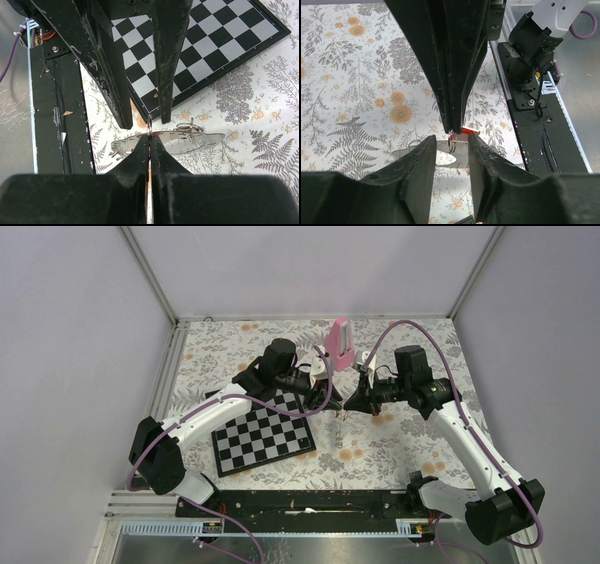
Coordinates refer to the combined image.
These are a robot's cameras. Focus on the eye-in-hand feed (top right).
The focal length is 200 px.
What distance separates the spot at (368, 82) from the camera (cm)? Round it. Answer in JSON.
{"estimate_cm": 46}

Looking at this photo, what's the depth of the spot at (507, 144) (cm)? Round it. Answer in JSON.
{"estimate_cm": 41}

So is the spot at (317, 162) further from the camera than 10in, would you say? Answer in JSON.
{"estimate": true}

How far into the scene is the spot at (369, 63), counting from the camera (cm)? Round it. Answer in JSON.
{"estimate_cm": 49}

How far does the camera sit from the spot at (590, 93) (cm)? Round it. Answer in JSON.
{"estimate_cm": 48}

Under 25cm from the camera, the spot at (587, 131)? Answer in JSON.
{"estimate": false}

